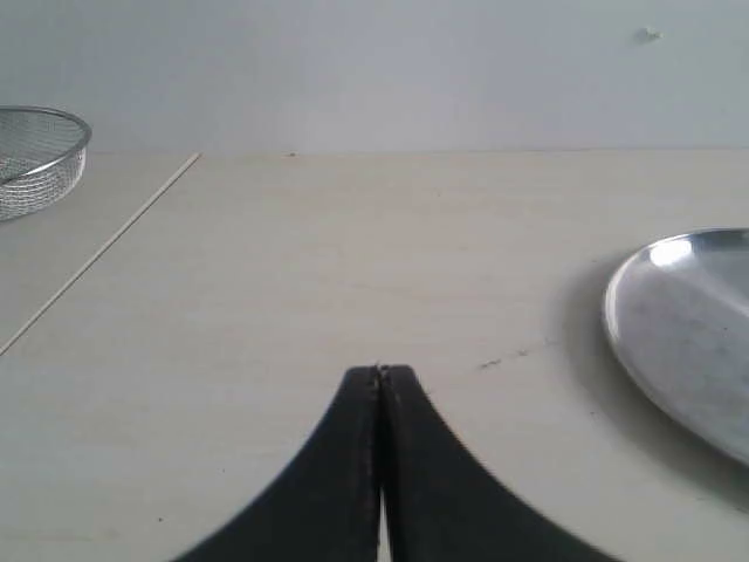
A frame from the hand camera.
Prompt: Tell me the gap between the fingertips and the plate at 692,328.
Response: 351 millimeters.

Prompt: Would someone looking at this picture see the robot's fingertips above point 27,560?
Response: Yes.

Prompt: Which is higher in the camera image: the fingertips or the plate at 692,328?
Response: The plate at 692,328.

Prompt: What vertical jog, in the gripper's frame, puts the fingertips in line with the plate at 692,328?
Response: Down 114 millimeters.

